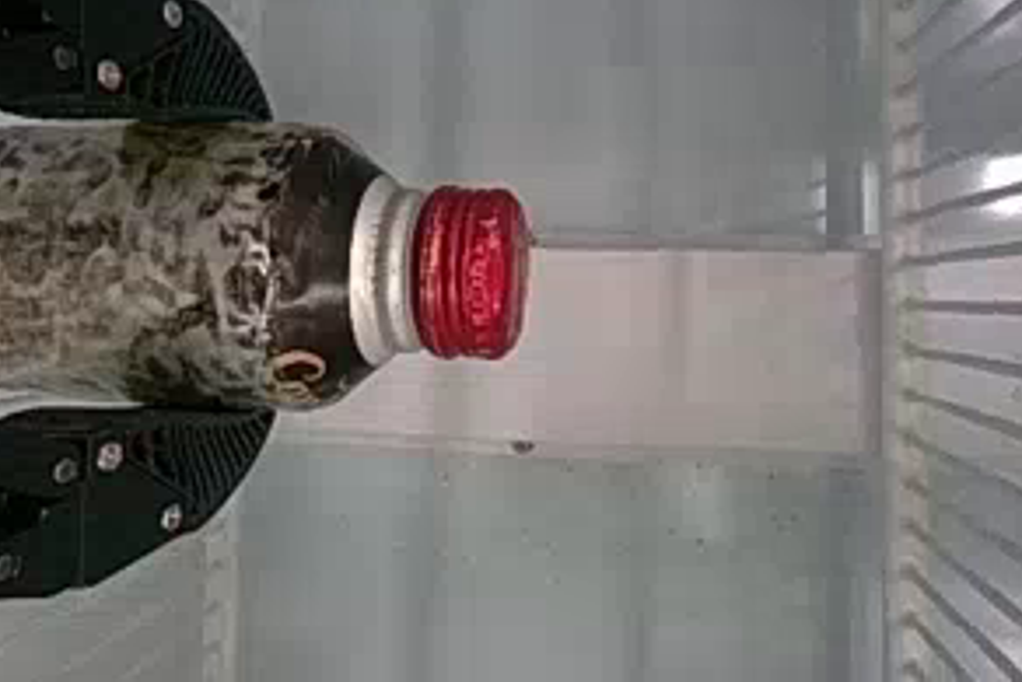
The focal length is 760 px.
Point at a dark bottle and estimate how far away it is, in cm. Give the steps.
Position in the image: (201, 267)
Edges: (217, 127), (217, 407)
Apparent size = 407 - 127 = 280 px
True size ≈ 5.7 cm
Depth = focal length * true size / apparent size = 760 * 5.7 / 280 = 15.5 cm
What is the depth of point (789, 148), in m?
0.325
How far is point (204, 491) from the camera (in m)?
0.144
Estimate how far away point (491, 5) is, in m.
0.348
